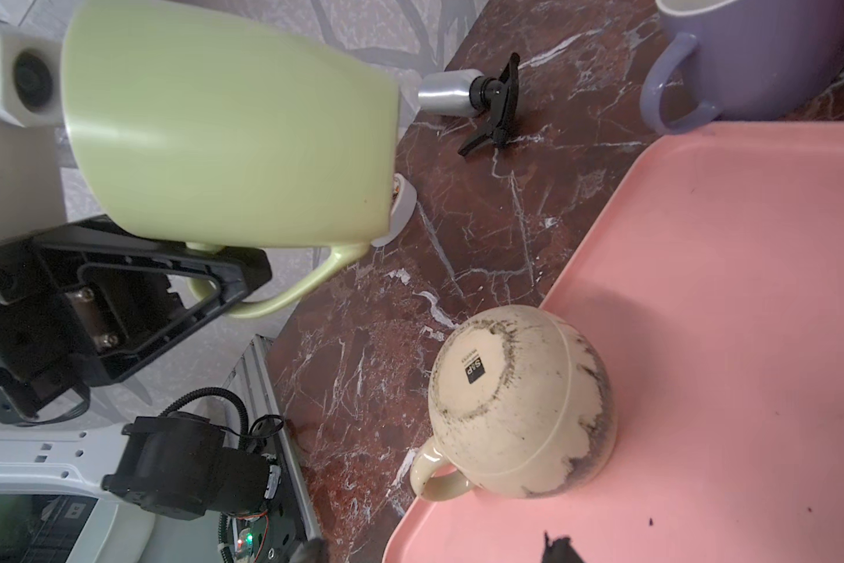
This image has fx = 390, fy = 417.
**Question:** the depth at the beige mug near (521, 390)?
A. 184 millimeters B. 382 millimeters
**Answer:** A

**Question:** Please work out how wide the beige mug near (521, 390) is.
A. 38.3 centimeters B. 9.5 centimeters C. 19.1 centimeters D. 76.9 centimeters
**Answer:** B

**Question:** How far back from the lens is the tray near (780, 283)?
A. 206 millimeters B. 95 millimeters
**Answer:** A

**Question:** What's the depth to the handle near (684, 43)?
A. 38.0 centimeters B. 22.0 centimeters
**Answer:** B

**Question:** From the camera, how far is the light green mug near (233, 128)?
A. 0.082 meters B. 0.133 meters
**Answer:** B

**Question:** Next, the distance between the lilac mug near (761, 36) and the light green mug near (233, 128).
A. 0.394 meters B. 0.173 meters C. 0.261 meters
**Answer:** C

